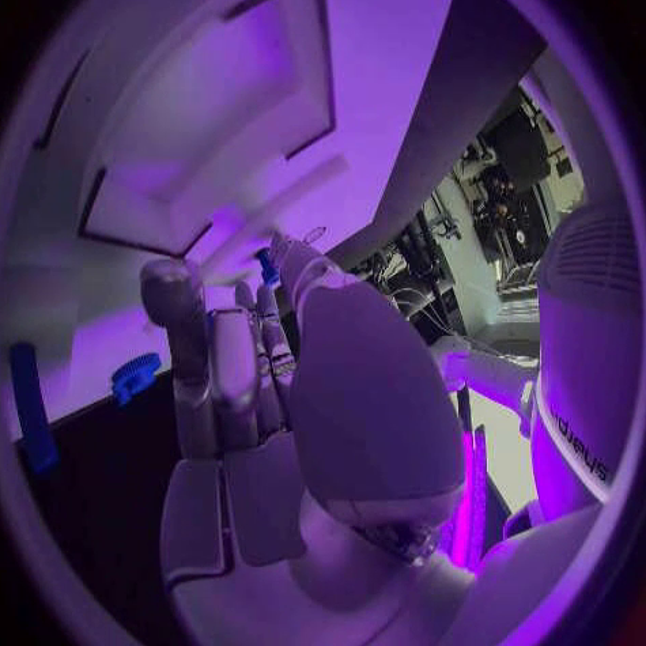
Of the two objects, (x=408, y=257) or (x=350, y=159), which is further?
(x=408, y=257)

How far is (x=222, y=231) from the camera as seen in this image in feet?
0.279

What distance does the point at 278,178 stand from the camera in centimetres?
7.9

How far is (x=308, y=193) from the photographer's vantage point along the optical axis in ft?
0.331

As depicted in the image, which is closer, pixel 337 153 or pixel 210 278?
pixel 337 153

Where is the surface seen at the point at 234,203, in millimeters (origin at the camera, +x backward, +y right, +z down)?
(-73, -41, -45)

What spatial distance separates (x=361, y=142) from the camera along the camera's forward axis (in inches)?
3.39

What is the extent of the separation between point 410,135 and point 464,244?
3118mm

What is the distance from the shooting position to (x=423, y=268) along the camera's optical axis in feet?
1.793

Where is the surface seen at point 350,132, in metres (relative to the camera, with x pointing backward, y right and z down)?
(-0.075, 0.015, -0.079)

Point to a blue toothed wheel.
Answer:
[136, 377]

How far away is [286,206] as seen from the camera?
9.9 centimetres

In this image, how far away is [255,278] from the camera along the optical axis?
0.163 metres

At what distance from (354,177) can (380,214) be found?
14.4 cm

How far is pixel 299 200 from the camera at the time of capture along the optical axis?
0.102 m

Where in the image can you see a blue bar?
(34, 404)

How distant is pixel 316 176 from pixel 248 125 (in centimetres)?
6.3

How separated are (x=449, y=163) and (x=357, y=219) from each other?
155 mm

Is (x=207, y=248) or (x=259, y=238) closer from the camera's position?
(x=207, y=248)
